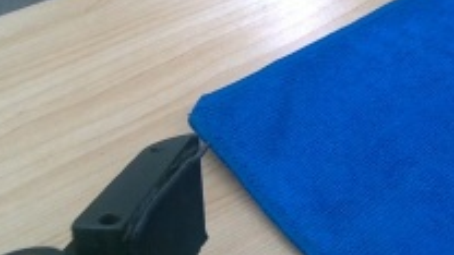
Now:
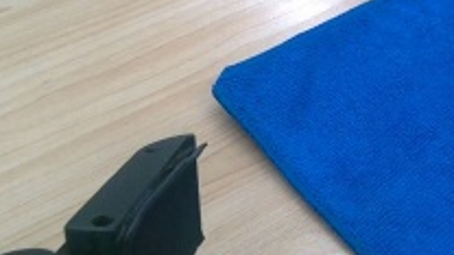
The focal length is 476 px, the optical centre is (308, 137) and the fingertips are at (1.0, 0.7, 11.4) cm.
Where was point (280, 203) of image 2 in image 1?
[256, 234]
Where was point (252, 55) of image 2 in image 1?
[229, 83]
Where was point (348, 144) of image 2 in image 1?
[326, 173]
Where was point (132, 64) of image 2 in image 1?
[108, 93]
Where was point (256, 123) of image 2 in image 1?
[232, 152]
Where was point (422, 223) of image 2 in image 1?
[400, 253]
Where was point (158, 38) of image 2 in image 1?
[135, 66]
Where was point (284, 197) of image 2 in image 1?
[260, 227]
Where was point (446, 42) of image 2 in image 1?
[425, 65]
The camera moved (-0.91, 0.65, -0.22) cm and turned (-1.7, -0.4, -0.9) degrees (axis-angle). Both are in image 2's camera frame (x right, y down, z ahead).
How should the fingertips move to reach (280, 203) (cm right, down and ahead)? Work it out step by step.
Same point in image 1: (256, 234)
Lens distortion: small
Without the rotation = (256, 234) rotated by (1.7, 0.4, 0.9) degrees = (258, 219)
Parallax in x = 258 - 280 = -22 px
Pixels from centre = 258 - 308 = -50 px
Depth = (focal length * move right - pixels from centre * move ahead) / parallax = (476 * (-0.91) - (-50) * (-0.22)) / (-22) = (-433.16 - 11) / (-22) = -444.16 / (-22) = 20.2 cm
Right of the camera = (x - centre x) * depth / focal length = (280 - 308) * 20.2 / 476 = -1.2 cm
Down from the camera = (y - centre y) * depth / focal length = (203 - 137) * 20.2 / 476 = 2.8 cm
From the fingertips = (right, down, depth) - fingertips = (-1.2, 2.8, 20.2) - (1.0, 0.7, 11.4) = (-2.2, 2.1, 8.8) cm
Between the fingers? no
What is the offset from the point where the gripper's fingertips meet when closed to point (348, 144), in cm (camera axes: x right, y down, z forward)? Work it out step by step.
Same point in image 1: (326, 173)
Lens distortion: small
Without the rotation = (326, 173) rotated by (1.7, 0.4, 0.9) degrees = (329, 159)
Parallax in x = 329 - 348 = -19 px
Pixels from centre = 329 - 308 = 21 px
Depth = (focal length * move right - pixels from centre * move ahead) / parallax = (476 * (-0.91) - 21 * (-0.22)) / (-19) = (-433.16 - (-4.62)) / (-19) = -428.54 / (-19) = 22.6 cm
Right of the camera = (x - centre x) * depth / focal length = (348 - 308) * 22.6 / 476 = 1.9 cm
Down from the camera = (y - centre y) * depth / focal length = (144 - 137) * 22.6 / 476 = 0.3 cm
From the fingertips = (right, down, depth) - fingertips = (1.9, 0.3, 22.6) - (1.0, 0.7, 11.4) = (0.9, -0.4, 11.2) cm
Between the fingers? no
